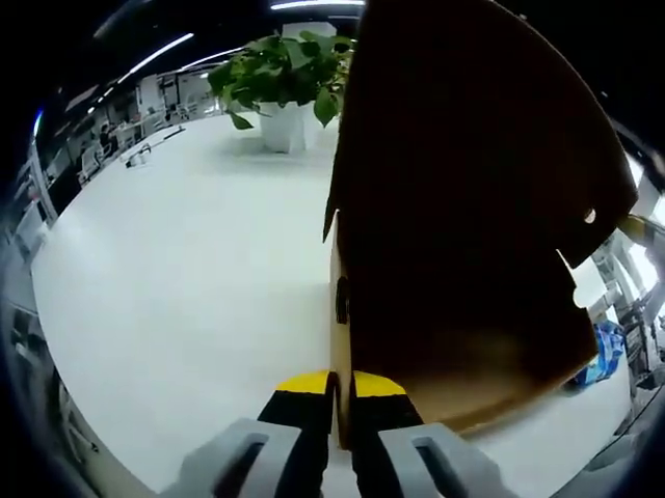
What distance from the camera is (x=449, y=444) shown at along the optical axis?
0.045 meters

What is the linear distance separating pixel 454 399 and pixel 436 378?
0.090ft

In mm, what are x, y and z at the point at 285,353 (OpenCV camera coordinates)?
(-51, 73, 178)

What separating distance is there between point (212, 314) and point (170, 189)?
13.37 inches

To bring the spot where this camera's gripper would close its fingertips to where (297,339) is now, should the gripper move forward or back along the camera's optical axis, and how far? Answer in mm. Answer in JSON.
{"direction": "forward", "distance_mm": 64}

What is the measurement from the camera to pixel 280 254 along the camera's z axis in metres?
0.248

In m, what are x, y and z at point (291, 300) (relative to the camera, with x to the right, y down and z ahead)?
(-0.051, 0.030, 0.213)

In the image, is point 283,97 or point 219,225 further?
point 283,97

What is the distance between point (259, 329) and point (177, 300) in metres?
0.109

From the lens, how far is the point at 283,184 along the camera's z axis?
0.348 meters

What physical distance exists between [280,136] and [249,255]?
12.80 inches

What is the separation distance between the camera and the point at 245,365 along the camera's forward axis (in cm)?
16.5

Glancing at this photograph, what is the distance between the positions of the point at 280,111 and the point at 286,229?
0.280 metres

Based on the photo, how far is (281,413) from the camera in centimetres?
6.6

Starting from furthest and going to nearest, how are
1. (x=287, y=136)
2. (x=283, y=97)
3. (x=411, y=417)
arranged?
(x=287, y=136) > (x=283, y=97) > (x=411, y=417)

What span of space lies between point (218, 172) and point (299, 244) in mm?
289

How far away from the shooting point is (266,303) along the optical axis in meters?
0.207

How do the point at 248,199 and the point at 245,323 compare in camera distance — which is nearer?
the point at 245,323

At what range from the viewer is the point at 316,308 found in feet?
0.688

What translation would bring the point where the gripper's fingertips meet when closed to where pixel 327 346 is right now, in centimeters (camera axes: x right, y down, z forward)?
(-1.1, 1.7, 6.3)

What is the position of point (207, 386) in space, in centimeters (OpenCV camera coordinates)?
(-11.9, 10.2, 14.5)

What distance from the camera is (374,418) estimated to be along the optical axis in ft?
0.208

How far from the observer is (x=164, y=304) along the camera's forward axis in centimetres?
18.5

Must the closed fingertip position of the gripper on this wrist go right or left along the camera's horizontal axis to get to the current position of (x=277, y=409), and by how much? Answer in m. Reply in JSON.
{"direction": "left", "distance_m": 0.022}

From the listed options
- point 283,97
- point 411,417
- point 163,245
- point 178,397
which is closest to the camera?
point 411,417

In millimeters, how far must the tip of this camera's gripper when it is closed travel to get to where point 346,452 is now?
94

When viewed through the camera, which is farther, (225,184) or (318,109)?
(225,184)
